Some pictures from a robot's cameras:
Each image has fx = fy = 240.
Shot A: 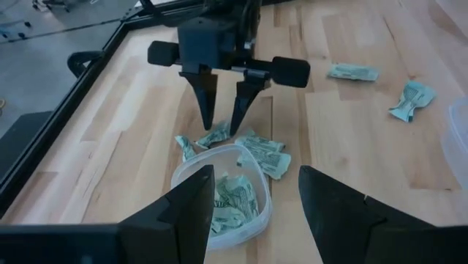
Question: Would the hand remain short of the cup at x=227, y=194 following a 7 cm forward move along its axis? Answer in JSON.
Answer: {"result": true}

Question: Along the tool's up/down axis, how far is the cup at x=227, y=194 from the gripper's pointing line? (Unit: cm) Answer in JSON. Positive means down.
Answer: {"down_cm": 7.9}

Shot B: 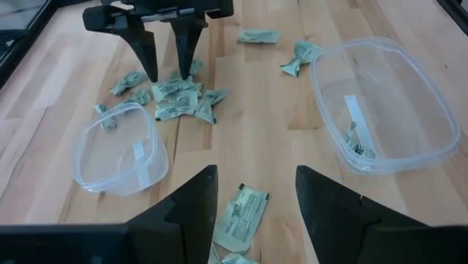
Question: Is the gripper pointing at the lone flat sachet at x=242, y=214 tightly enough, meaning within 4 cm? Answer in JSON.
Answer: {"result": false}

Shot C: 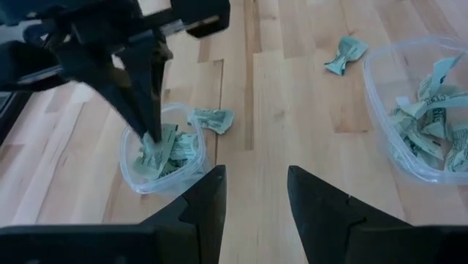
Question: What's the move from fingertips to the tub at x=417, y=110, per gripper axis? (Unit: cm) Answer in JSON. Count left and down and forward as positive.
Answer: {"left_cm": -15.5, "down_cm": -0.3, "forward_cm": 11.3}

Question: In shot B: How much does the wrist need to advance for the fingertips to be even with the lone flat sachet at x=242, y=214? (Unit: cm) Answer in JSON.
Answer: {"result_cm": 8.6}

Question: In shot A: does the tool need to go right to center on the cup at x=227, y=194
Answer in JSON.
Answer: {"result": false}

